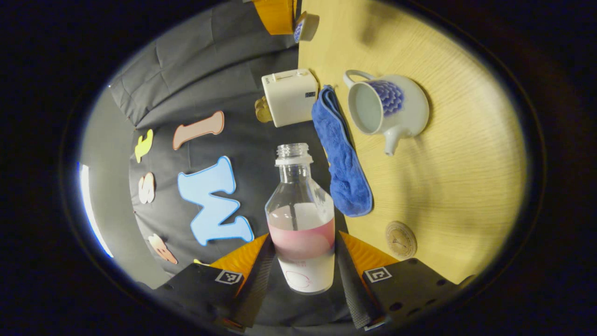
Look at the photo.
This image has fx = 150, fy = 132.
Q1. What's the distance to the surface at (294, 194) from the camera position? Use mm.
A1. 109

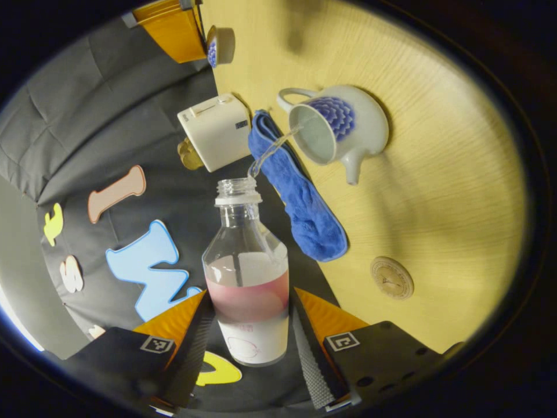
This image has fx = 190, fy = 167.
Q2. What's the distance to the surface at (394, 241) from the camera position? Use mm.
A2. 209

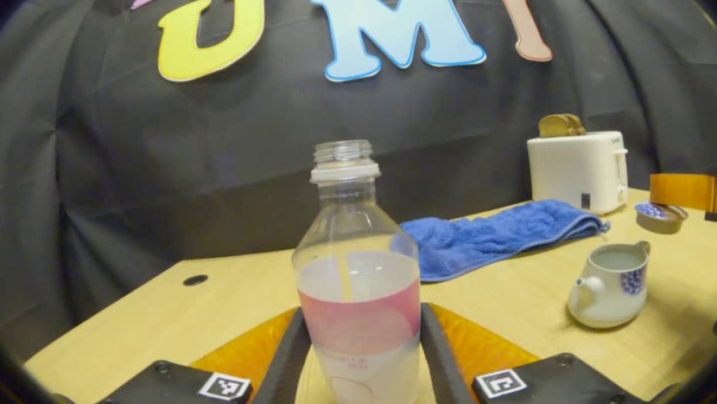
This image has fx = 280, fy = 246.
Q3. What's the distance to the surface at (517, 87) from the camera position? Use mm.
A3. 472

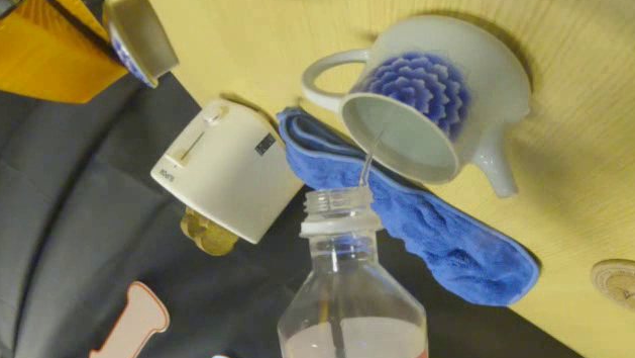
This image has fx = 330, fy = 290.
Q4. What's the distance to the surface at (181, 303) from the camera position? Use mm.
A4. 452

